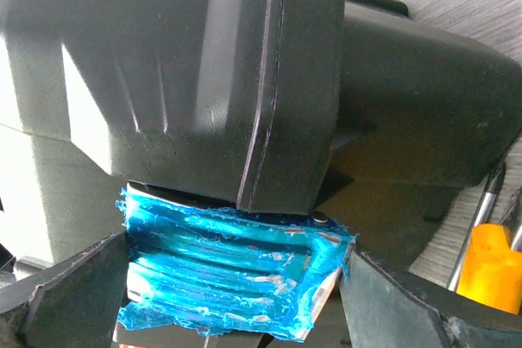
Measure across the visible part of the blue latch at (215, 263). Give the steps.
True size: about 8.1 cm
Edges: (130, 257), (339, 273)
Size in the image = sqrt((339 - 130)^2 + (273 - 257)^2) = 210 px
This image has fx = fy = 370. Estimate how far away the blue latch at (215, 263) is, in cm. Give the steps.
Distance from the camera = focal length * true size / size in the image = 370 * 8.1 / 210 = 14.3 cm
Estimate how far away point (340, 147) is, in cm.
13.4
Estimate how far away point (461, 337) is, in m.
0.065
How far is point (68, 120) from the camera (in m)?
0.128
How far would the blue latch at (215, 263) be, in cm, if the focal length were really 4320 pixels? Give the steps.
Distance from the camera = focal length * true size / size in the image = 4320 * 8.1 / 210 = 166.6 cm
